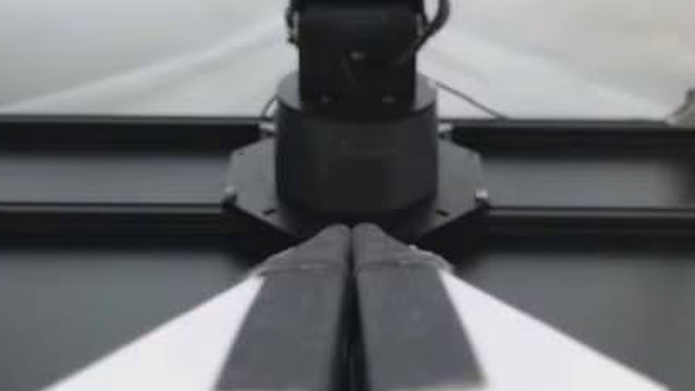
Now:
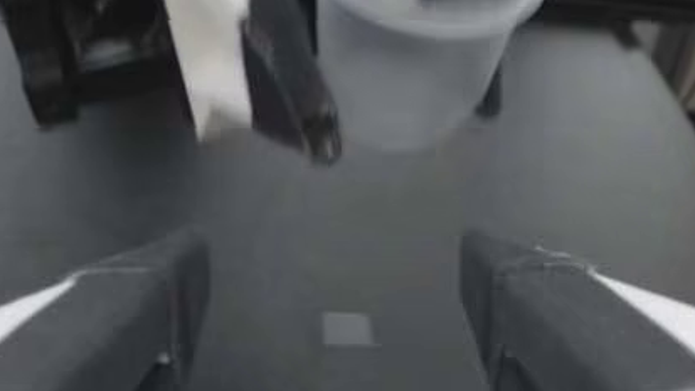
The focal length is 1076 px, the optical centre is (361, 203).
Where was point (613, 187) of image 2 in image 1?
out of view
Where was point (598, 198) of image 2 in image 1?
out of view
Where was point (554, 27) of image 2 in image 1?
out of view
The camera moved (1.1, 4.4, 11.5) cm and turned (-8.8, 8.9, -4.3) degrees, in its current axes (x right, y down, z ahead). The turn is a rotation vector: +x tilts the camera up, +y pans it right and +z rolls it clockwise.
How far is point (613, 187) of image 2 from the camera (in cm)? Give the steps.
In image 1: out of view, so can't triangulate
Depth by eye ≈ 53.5 cm
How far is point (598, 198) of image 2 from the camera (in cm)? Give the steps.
In image 1: out of view, so can't triangulate
Depth by eye ≈ 52.5 cm
